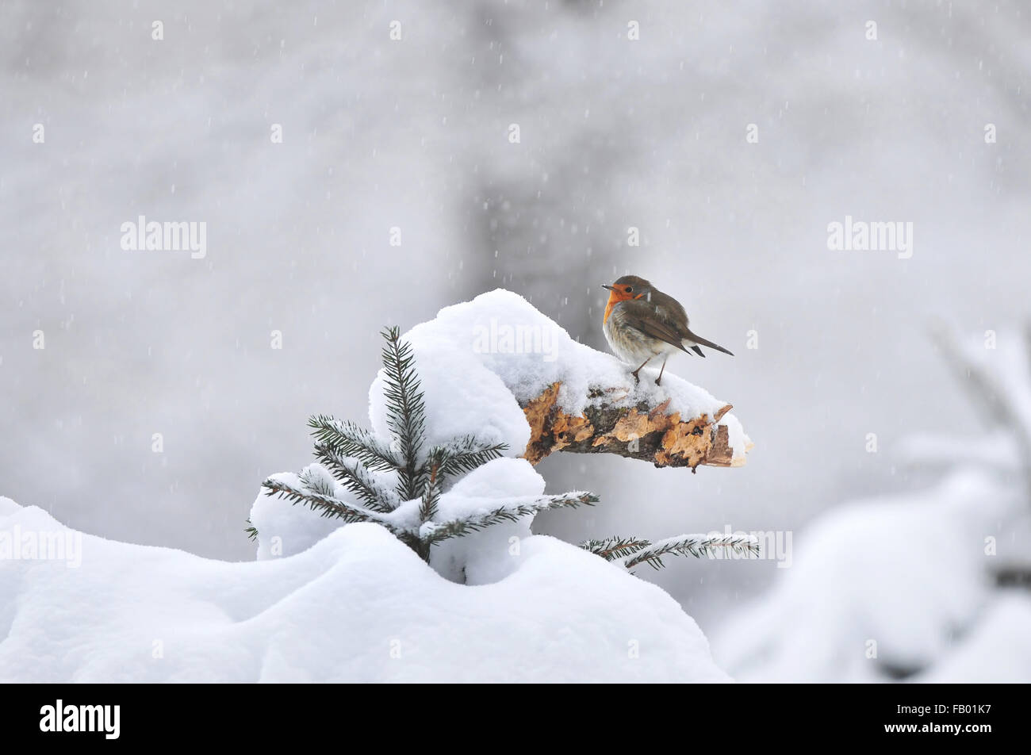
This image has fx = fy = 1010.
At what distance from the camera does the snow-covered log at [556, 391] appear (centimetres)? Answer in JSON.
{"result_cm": 86.0}
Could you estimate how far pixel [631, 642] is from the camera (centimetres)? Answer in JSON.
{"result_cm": 56.7}
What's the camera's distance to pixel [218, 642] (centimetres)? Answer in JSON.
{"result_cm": 54.4}
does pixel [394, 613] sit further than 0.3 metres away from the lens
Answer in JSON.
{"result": true}
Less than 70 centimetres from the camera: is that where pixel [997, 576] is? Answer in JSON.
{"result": false}
